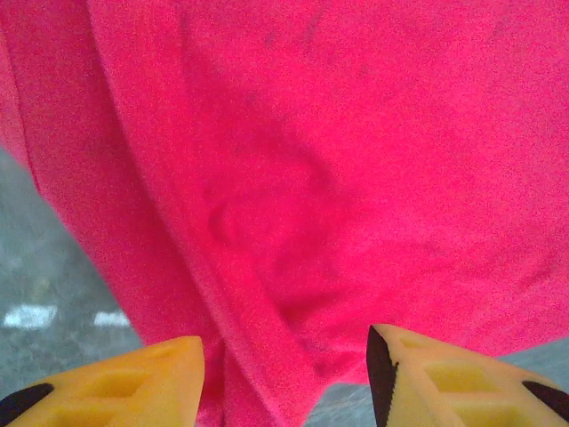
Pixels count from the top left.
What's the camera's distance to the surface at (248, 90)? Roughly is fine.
15 cm
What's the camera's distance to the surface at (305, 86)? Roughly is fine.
15 cm
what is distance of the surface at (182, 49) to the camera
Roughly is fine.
14 cm
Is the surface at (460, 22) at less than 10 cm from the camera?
no
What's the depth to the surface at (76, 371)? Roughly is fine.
7 cm
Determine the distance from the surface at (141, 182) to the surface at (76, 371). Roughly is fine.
8 cm
